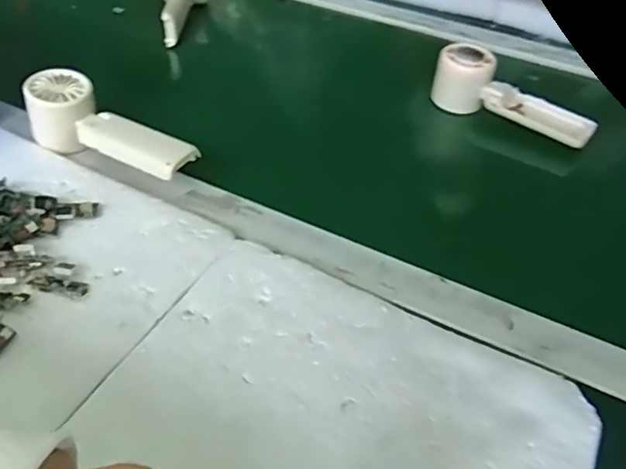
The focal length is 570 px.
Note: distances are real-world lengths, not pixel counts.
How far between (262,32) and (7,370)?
2.317 feet

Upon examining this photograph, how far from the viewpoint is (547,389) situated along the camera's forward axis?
13.80 inches

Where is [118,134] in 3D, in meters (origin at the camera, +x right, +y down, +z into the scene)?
(-0.164, -0.085, 0.481)

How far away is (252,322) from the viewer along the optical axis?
14.99 inches

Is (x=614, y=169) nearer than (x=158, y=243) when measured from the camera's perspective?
No

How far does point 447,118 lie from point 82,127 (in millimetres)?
365

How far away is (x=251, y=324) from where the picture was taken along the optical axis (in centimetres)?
37.9

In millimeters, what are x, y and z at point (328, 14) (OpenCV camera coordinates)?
(23, -339, 879)

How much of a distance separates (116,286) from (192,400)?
4.17 inches

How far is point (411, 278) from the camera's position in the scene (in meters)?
0.427

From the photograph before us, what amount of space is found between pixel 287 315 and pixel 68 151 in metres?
0.269

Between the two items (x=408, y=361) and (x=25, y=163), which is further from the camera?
(x=25, y=163)

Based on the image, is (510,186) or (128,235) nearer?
(128,235)

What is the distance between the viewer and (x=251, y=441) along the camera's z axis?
12.99 inches

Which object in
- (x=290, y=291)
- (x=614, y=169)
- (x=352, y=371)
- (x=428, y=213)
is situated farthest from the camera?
(x=428, y=213)

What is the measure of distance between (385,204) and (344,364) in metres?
0.588

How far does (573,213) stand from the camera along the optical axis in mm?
833

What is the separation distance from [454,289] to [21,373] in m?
0.296

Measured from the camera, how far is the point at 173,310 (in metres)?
0.385

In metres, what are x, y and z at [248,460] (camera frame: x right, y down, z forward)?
(-0.037, 0.129, 0.325)

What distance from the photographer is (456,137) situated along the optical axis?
621 mm

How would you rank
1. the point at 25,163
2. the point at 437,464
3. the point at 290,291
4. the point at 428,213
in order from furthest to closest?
the point at 428,213
the point at 25,163
the point at 290,291
the point at 437,464

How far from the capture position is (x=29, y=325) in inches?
14.48
